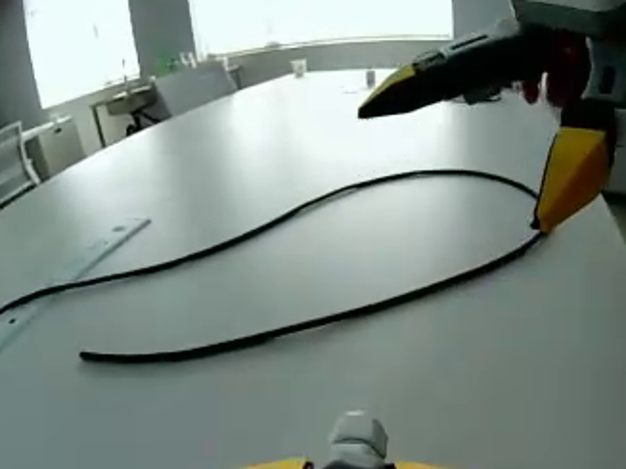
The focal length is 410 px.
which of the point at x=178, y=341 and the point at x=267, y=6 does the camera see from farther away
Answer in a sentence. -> The point at x=267, y=6 is further.
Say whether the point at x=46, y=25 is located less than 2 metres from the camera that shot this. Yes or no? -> no
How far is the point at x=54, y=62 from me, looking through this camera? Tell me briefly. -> Around 3.60 metres.
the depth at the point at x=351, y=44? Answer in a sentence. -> I'd estimate 2.28 metres.
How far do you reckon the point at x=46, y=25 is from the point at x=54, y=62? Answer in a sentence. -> It comes to 0.48 metres.
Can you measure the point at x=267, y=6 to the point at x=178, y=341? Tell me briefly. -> ~2.72 metres
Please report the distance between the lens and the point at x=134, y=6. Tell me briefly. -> About 2.84 metres from the camera.
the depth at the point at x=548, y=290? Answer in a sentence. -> I'd estimate 0.29 metres.
